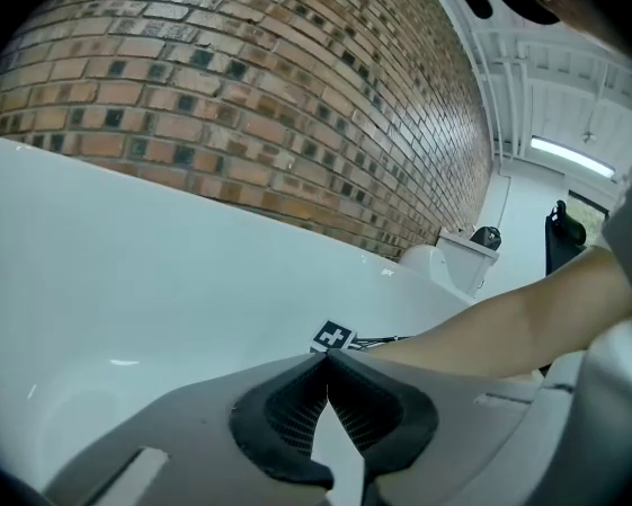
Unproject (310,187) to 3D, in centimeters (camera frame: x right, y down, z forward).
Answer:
(-1.7, -20.0, 50.2)

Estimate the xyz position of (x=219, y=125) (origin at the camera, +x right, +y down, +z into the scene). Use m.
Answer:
(-0.222, -0.295, 0.311)

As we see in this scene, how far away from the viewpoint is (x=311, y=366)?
8.3cm

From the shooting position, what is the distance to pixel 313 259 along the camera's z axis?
1.684ft

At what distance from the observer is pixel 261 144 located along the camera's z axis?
15.00 inches

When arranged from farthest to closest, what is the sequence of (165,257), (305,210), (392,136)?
(392,136) > (305,210) > (165,257)

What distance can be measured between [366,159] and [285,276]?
500 mm

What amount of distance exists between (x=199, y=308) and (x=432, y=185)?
4.109 ft

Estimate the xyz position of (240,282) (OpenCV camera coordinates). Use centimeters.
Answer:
(-19.9, 7.6, 42.1)

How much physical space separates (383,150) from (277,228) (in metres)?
0.518

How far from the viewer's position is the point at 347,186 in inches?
22.51

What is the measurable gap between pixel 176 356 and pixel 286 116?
2.207ft

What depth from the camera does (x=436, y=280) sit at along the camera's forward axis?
2.247 ft

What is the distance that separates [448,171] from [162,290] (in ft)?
5.169

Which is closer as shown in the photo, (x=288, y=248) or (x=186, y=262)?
(x=186, y=262)

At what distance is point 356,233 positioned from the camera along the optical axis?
690 millimetres

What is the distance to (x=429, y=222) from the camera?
1.042 m

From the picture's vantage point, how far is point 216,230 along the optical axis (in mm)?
359

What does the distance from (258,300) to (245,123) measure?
0.464 m

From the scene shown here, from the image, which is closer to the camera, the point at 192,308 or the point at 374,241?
the point at 192,308

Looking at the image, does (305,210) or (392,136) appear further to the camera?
(392,136)

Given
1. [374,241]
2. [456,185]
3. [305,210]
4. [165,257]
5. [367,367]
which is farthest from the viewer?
[456,185]

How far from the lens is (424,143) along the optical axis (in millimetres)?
701
